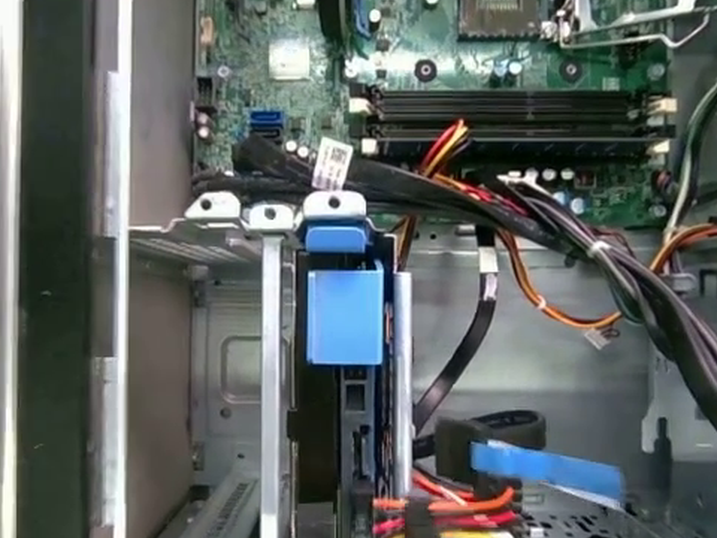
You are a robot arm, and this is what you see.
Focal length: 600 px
[request] How far is the point at <541, 33> from me, looking through this camera, in inches?
[reply] 12.3 inches.
[request] Depth of the silver cage at <227, 377> from the viewer, in inches?
[reply] 12.4 inches.
[request] Now determine: the point at <687, 419> or the point at <76, 339>, which is farther from the camera?
[reply] The point at <687, 419>.
[request] In terms of distance to the camera, which is greater: the point at <545, 268> or the point at <405, 334>?
[reply] The point at <545, 268>.
[request] Which lies at the greater depth: the point at <99, 298> or the point at <677, 325>?
[reply] The point at <677, 325>.
[request] distance from the point at <99, 298> to the silver cage at <227, 377>, in inches?
[reply] 6.7 inches.
[request] Report the point-to-point distance between the point at <677, 325> and the point at <76, 339>. Answer in inches.
[reply] 8.0 inches.
